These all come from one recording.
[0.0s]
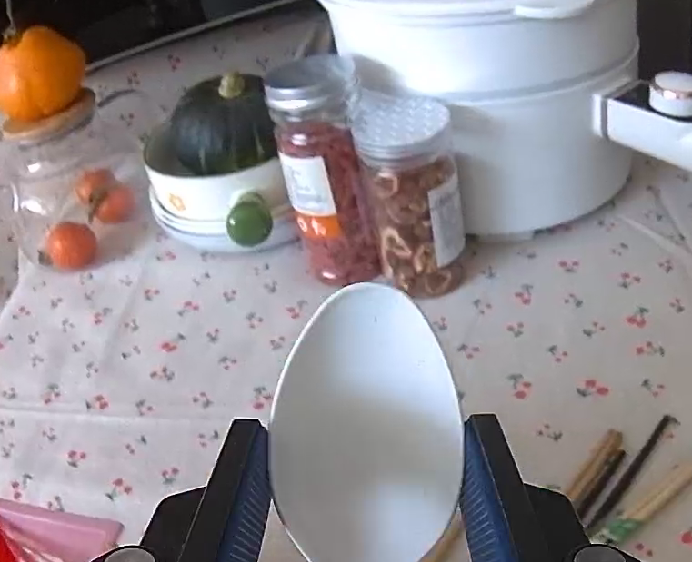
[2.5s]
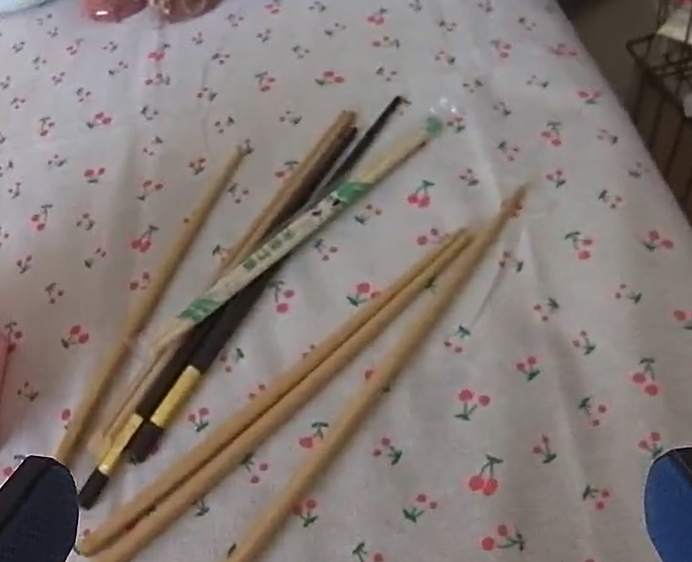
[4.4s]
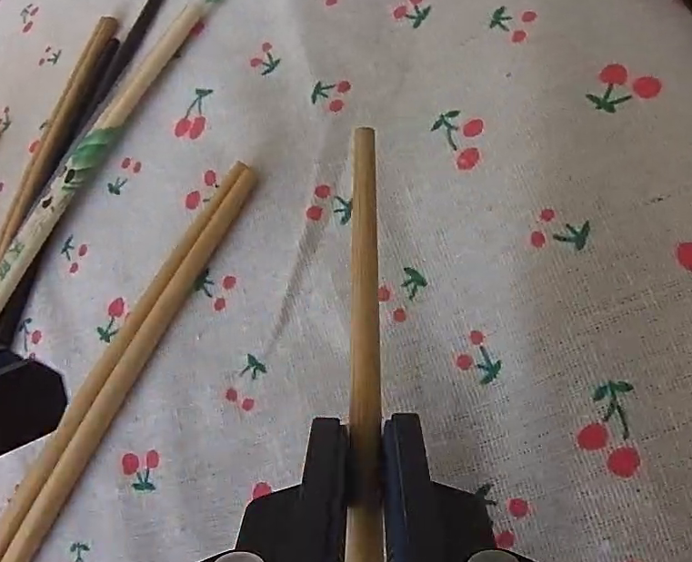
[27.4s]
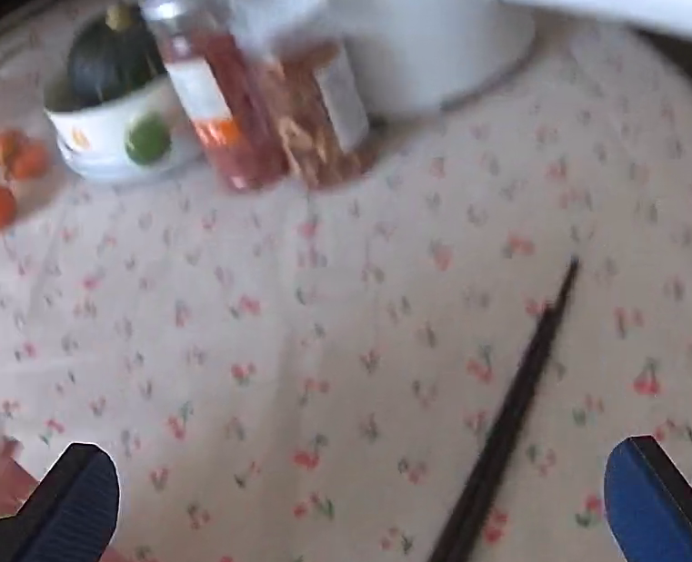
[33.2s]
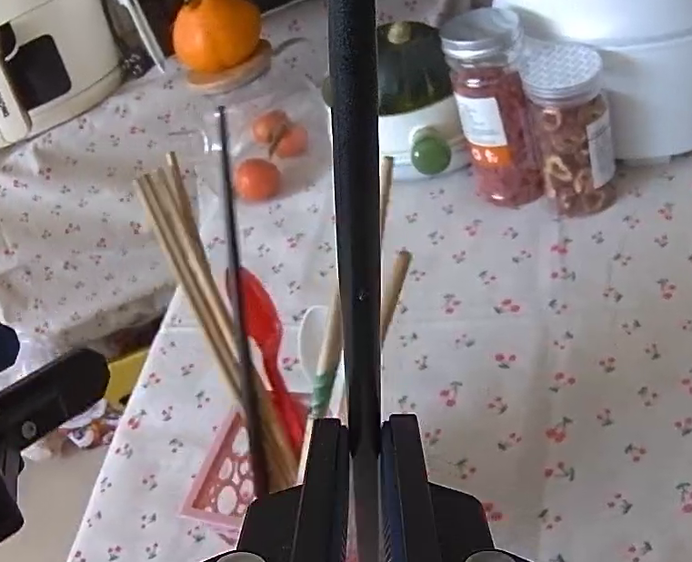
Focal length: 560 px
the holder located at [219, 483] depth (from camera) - 0.308 metres
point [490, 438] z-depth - 0.386 metres
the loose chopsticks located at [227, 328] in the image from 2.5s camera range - 0.323 metres
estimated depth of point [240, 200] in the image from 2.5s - 0.365 metres
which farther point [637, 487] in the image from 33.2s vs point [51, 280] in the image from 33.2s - point [51, 280] in the image from 33.2s
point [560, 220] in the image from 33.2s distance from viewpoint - 0.493 metres
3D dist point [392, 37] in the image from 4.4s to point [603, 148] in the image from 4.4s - 0.069 metres
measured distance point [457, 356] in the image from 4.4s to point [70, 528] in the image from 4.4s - 0.125 metres
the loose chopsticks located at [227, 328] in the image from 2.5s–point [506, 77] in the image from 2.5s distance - 0.225 metres
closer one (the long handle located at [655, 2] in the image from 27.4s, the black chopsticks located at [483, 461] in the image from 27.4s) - the black chopsticks
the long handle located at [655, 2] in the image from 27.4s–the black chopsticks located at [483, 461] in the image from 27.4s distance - 0.250 metres
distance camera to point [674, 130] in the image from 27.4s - 0.375 metres
